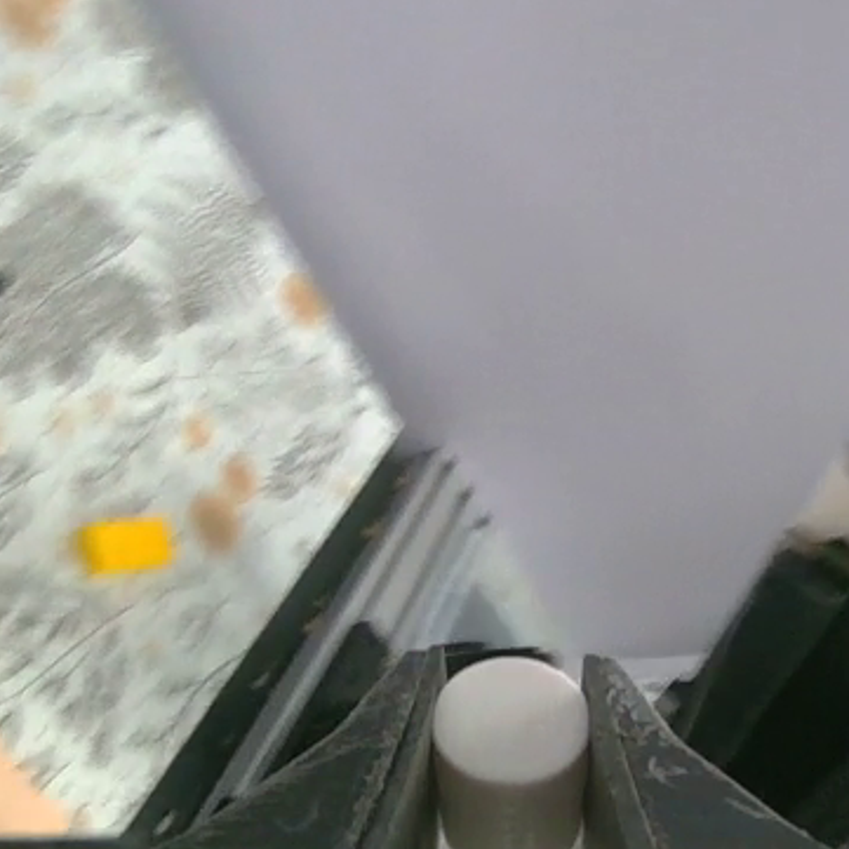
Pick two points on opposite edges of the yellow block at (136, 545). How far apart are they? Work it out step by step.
Actual span: about 4.7 cm
Endpoints: (78, 545), (170, 545)
Span in pixels = 170 - 78 = 92 px
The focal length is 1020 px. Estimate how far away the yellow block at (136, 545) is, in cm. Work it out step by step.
Distance = focal length * actual span / span in pixels = 1020 * 4.7 / 92 = 52.1 cm
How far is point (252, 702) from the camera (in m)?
0.576
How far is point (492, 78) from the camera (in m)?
0.674
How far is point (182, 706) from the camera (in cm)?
52.6
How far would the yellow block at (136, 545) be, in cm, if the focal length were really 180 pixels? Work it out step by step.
Distance = focal length * actual span / span in pixels = 180 * 4.7 / 92 = 9.2 cm
